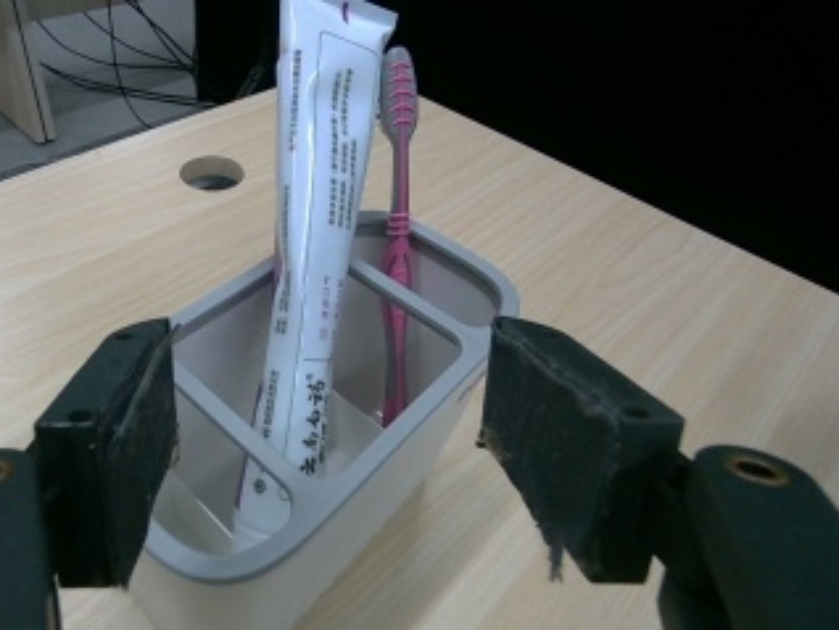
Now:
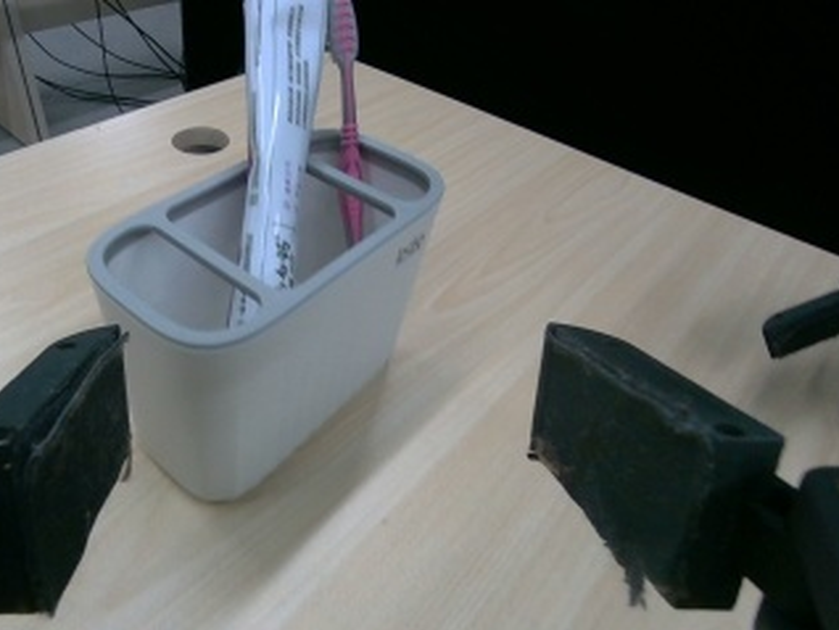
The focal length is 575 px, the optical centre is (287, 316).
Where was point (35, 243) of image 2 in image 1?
[20, 302]
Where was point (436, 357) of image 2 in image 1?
[482, 467]
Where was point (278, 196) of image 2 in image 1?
[313, 323]
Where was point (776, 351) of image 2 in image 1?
out of view
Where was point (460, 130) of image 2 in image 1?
[501, 167]
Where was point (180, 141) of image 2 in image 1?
[190, 171]
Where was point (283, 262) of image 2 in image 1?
[316, 406]
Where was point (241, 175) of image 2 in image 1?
[266, 278]
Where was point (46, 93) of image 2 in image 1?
[51, 82]
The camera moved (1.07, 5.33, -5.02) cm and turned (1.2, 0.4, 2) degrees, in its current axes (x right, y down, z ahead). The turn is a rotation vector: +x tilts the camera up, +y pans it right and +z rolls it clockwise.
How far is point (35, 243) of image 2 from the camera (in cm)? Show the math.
Match in image 1: (20, 302)
Lens distortion: small
Without the rotation = (20, 302) rotated by (-1.2, -0.4, -2) degrees = (15, 323)
Parallax in y = 323 - 243 = 80 px
Pixels from centre = 323 - 316 = 7 px
Depth = (focal length × move down - pixels from centre × move ahead) / parallax = (575 × 5.33 - 7 × (-5.02)) / 80 = (3064.75 - (-35.14)) / 80 = 3099.89 / 80 = 38.7 cm
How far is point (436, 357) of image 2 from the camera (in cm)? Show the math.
Match in image 1: (482, 467)
Lens distortion: small
Without the rotation = (482, 467) rotated by (-1.2, -0.4, -2) degrees = (484, 473)
Parallax in y = 473 - 357 = 116 px
Pixels from centre = 473 - 316 = 157 px
Depth = (focal length × move down - pixels from centre × move ahead) / parallax = (575 × 5.33 - 157 × (-5.02)) / 116 = (3064.75 - (-788.14)) / 116 = 3852.89 / 116 = 33.2 cm
